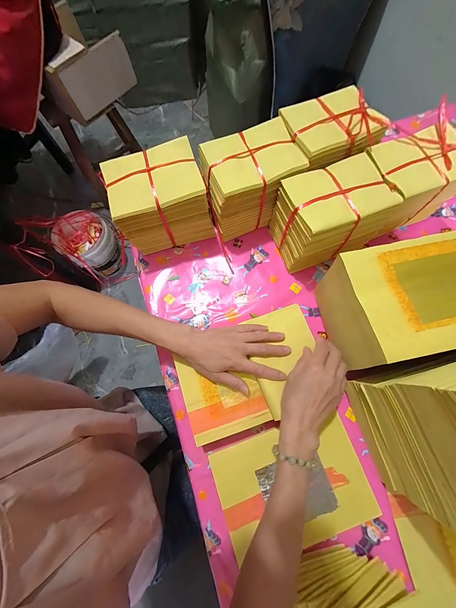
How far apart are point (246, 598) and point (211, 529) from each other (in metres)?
0.14

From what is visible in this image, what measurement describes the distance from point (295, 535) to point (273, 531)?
0.02 metres

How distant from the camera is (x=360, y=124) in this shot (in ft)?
1.36

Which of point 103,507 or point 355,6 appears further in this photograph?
point 355,6

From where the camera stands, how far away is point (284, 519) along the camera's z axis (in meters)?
0.27

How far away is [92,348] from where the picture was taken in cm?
124.4

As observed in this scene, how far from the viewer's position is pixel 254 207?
17.77 inches

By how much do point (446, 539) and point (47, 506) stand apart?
551 mm

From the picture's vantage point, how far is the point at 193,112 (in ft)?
5.27

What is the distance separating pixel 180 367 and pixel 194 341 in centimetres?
9.8

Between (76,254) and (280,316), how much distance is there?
3.544 ft

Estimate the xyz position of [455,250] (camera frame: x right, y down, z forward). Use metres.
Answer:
(0.323, -0.076, 0.336)

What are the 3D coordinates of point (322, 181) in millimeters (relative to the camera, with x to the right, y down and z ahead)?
(156, -204, 394)

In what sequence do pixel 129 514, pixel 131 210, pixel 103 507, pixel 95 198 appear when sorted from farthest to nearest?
pixel 95 198
pixel 131 210
pixel 129 514
pixel 103 507

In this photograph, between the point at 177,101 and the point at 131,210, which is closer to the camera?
the point at 131,210

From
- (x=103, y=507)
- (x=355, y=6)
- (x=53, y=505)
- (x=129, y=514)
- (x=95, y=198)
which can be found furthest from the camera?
(x=95, y=198)

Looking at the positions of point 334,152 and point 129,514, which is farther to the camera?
point 334,152

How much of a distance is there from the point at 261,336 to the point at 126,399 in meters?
0.36

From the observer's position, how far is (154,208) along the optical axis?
1.300 feet

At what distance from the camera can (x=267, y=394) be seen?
1.237 ft

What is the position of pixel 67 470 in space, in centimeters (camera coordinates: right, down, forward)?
(-15.5, 16.1, 23.0)

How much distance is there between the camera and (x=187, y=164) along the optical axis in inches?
16.03

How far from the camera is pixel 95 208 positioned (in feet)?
4.76
